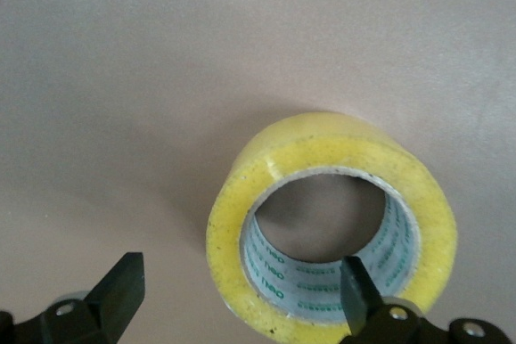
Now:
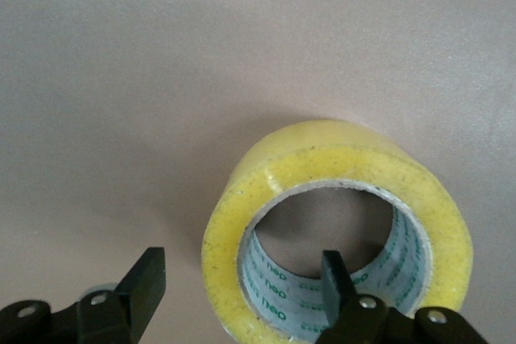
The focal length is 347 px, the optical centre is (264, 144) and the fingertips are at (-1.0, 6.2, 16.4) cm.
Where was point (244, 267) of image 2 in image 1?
[245, 248]
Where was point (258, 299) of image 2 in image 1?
[258, 279]
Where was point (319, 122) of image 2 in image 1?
[318, 114]
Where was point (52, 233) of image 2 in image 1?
[60, 216]
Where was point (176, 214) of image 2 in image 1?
[179, 199]
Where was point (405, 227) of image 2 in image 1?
[396, 213]
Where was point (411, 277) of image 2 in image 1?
[400, 259]
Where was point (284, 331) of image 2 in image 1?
[282, 308]
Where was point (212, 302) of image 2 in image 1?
[215, 280]
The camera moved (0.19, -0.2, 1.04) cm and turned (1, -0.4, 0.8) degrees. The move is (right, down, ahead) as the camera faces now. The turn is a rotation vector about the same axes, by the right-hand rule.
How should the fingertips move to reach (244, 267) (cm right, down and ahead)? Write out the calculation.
In image 1: (245, 248)
Lens distortion: small
Without the rotation = (245, 248) rotated by (-1, 0.4, -0.8) degrees = (249, 255)
Parallax in y = 255 - 267 = -12 px
Pixels from centre = 255 - 144 = 111 px
Depth = (focal length * move down - pixels from centre * move ahead) / parallax = (347 * (-0.2) - 111 * 1.04) / (-12) = (-69.4 - 115.44) / (-12) = -184.84 / (-12) = 15.4 cm
Right of the camera = (x - centre x) * depth / focal length = (244 - 264) * 15.4 / 347 = -0.9 cm
Down from the camera = (y - centre y) * depth / focal length = (267 - 144) * 15.4 / 347 = 5.5 cm
Offset = (right, down, depth) - fingertips = (-0.9, 5.5, 15.4) - (-1.0, 6.2, 16.4) = (0.1, -0.7, -1.0) cm
Would the fingertips close on that exact spot? yes
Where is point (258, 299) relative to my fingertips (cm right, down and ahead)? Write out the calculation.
In image 1: (258, 279)
Lens distortion: small
Without the rotation = (258, 279) rotated by (-1, 0.4, -0.8) degrees = (262, 286)
Parallax in y = 286 - 299 = -13 px
Pixels from centre = 286 - 144 = 142 px
Depth = (focal length * move down - pixels from centre * move ahead) / parallax = (347 * (-0.2) - 142 * 1.04) / (-13) = (-69.4 - 147.68) / (-13) = -217.08 / (-13) = 16.7 cm
Right of the camera = (x - centre x) * depth / focal length = (258 - 264) * 16.7 / 347 = -0.3 cm
Down from the camera = (y - centre y) * depth / focal length = (299 - 144) * 16.7 / 347 = 7.5 cm
Offset = (right, down, depth) - fingertips = (-0.3, 7.5, 16.7) - (-1.0, 6.2, 16.4) = (0.7, 1.3, 0.3) cm
Would the fingertips close on that exact spot? maybe
